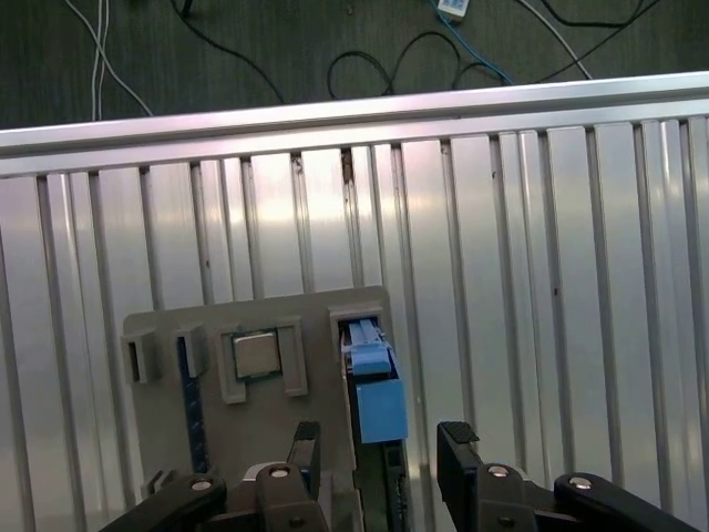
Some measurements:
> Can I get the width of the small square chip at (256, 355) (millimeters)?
I'd put it at 32 millimeters.
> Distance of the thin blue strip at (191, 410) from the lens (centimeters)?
It's about 32.2 centimeters away.
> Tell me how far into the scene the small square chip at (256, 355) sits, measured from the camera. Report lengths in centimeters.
About 33.2 centimeters.
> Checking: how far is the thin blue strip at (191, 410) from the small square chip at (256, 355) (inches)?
2.4 inches
